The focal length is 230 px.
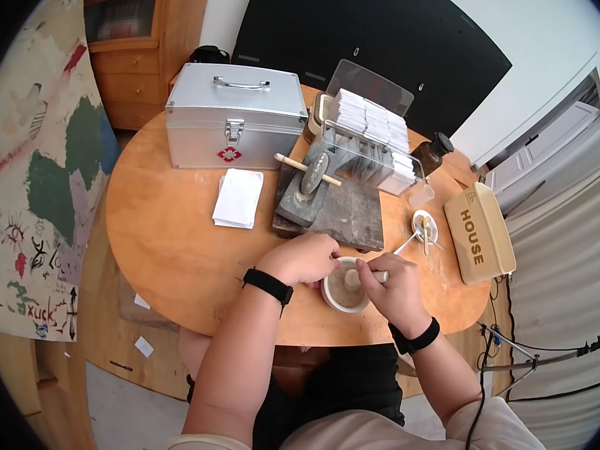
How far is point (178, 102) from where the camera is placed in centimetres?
27.7

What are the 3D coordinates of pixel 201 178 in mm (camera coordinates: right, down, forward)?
(-195, -90, 418)

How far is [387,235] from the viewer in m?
0.519

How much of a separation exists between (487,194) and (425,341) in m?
0.566

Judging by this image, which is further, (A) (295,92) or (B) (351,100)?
(B) (351,100)

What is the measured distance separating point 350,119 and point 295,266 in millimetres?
370

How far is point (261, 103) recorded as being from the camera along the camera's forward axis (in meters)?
0.332

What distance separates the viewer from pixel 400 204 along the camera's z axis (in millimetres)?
584

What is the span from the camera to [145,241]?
0.336 meters

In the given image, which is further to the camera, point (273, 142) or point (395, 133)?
point (395, 133)

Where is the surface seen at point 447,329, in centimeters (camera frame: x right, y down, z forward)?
(37.8, 27.8, 46.4)

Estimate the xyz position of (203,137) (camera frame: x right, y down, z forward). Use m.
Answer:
(-0.169, -0.149, 0.352)

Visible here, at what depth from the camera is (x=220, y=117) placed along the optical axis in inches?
12.52

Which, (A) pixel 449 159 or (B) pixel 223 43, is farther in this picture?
(A) pixel 449 159

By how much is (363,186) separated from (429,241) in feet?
0.799

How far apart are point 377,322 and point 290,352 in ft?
1.883

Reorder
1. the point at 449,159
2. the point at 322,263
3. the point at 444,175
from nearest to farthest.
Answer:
the point at 322,263 → the point at 444,175 → the point at 449,159

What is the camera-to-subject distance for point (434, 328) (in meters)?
0.277

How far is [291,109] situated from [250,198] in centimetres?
16.3

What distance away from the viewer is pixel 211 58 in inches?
33.86

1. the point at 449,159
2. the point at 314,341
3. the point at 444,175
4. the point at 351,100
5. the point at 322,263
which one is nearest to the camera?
the point at 322,263

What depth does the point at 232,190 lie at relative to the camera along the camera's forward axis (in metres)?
0.383

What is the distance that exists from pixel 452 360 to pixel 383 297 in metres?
0.162
